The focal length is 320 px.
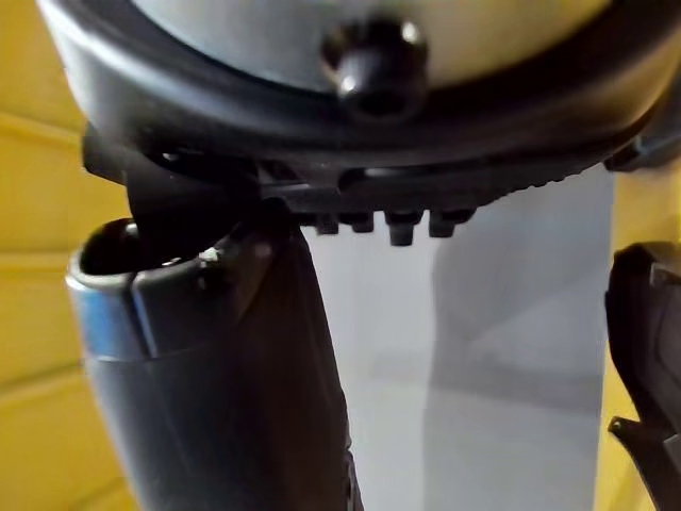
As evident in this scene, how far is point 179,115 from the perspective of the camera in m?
0.058

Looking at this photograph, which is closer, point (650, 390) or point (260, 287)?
point (260, 287)

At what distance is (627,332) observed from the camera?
10.0 cm

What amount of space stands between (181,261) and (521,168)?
0.069 meters

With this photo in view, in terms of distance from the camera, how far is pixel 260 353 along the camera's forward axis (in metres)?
0.061

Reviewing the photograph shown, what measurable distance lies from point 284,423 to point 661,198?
11.2 cm

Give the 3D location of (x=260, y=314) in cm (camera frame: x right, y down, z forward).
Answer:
(-1.6, 1.0, 6.1)

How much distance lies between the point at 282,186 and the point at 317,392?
0.049m

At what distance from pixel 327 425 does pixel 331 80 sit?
7.5 cm

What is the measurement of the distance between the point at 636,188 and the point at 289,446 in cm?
11.9

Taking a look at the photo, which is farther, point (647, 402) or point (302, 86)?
point (647, 402)

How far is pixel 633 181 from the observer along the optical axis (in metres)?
0.096

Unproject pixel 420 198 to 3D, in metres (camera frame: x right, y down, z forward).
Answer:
(0.019, -0.016, 0.082)

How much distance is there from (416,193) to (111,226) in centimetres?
6.9

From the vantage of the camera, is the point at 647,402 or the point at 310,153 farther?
the point at 647,402

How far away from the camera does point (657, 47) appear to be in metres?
0.051

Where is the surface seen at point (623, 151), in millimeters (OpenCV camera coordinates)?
(84, -33, 98)

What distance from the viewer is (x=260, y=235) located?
0.206 ft

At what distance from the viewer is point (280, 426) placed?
0.216ft

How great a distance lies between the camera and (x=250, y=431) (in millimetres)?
62

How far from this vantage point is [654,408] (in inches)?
3.38
